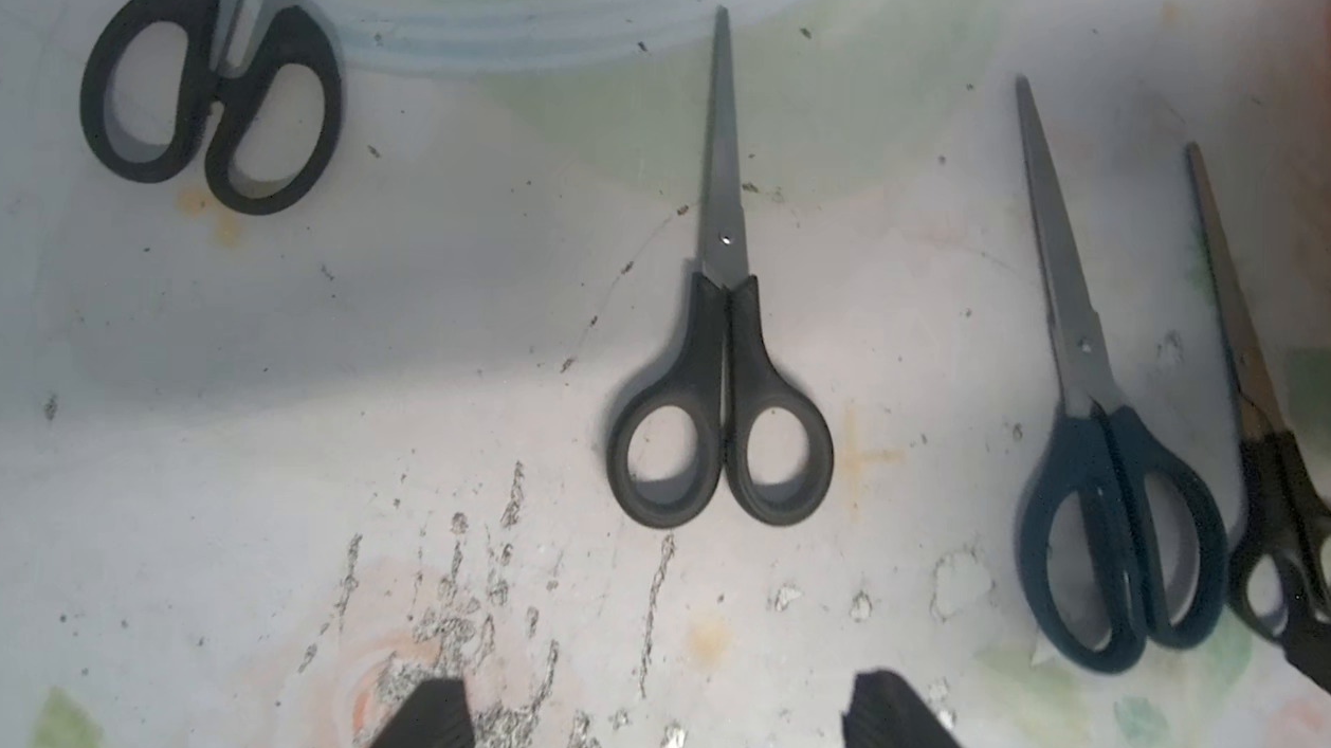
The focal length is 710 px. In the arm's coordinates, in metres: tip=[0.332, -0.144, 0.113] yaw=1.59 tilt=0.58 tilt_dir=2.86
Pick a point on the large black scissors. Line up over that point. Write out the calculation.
Large black scissors: pixel (1099, 462)
Spot straight below the gripper: (589, 505)
Error right in the picture ~ 0.158 m
Error up in the picture ~ 0.006 m
Picture right, in the arm's axes = (cos(yaw), sin(yaw)) = (cos(1.59), sin(1.59)) = (-0.019, 1.000)
Picture up, in the arm's axes = (-sin(yaw), cos(yaw)) = (-1.000, -0.019)
Move = error right * picture right + error up * picture up = 0.158 * (-0.019, 1.000) + 0.006 * (-1.000, -0.019) = (-0.009, 0.158) m
New position = tip + move = (0.332, -0.144) + (-0.009, 0.158) = (0.323, 0.014) m
Length of the move = sqrt((-0.009)**2 + 0.158**2) = 0.158 m
Already lined up (within 0.02 m)? 0.158 >= 0.02, so no
